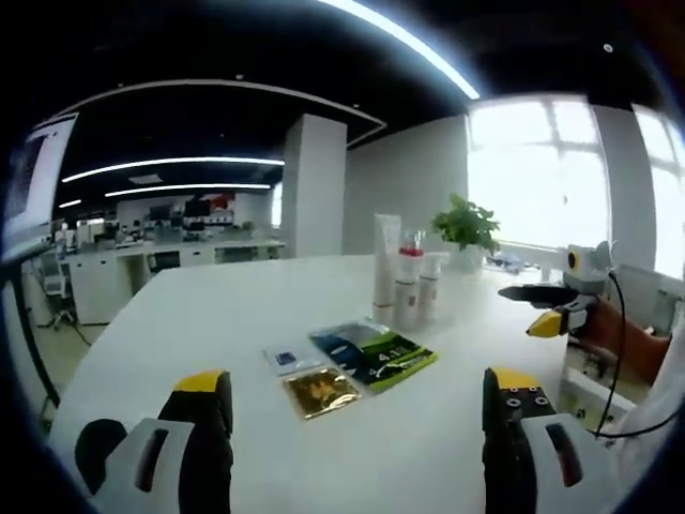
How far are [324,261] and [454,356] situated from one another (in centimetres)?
86.2

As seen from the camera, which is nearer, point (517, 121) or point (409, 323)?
point (409, 323)

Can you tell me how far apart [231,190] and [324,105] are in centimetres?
301.4

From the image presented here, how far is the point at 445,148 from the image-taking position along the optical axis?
2.38 metres

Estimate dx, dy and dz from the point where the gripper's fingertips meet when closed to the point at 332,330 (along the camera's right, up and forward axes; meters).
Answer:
(-0.030, -0.044, 0.221)

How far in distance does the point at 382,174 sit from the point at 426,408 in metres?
3.43

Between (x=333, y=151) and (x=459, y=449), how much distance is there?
3326 millimetres

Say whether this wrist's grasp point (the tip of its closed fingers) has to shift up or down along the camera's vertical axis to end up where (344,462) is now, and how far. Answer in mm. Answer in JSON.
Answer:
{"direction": "down", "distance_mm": 84}

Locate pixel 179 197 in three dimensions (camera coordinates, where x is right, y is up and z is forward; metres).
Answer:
(-3.768, 1.562, 3.689)

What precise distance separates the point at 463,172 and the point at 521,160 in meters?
0.74

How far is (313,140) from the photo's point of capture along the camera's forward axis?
8.857 feet

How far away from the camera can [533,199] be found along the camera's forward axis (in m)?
1.71

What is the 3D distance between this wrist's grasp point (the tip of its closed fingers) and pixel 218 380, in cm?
7.3

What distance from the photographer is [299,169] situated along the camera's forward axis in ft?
8.81

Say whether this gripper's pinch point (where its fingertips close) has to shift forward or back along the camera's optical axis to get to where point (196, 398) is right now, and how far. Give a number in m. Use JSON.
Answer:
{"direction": "back", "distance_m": 0.057}

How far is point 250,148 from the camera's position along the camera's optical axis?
3.51 metres

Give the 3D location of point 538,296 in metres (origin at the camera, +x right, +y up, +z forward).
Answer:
(0.268, -0.038, 0.245)

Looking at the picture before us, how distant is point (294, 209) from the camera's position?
2798mm

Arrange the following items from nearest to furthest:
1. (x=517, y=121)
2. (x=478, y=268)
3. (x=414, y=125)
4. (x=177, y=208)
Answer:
(x=478, y=268) < (x=517, y=121) < (x=414, y=125) < (x=177, y=208)

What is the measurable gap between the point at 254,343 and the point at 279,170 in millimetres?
5095

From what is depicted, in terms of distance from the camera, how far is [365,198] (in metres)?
3.50

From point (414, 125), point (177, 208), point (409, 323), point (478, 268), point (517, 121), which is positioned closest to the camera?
point (409, 323)

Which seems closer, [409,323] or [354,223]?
[409,323]

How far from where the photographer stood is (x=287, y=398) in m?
0.18

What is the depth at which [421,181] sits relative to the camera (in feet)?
8.94

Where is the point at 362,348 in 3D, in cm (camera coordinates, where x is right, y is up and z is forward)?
(1.3, -10.6, 29.3)

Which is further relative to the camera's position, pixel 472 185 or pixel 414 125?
pixel 414 125
